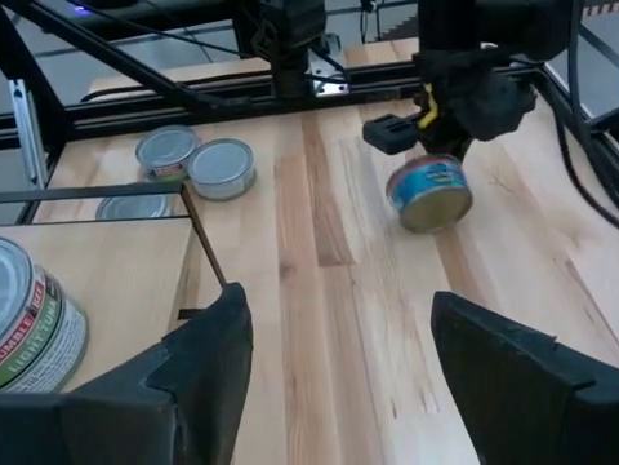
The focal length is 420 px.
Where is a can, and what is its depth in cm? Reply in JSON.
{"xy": [428, 193], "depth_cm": 42.1}
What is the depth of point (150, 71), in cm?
58.0
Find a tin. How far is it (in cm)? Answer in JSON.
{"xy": [222, 167], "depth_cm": 52.6}
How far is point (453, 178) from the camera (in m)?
0.421
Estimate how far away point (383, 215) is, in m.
0.495
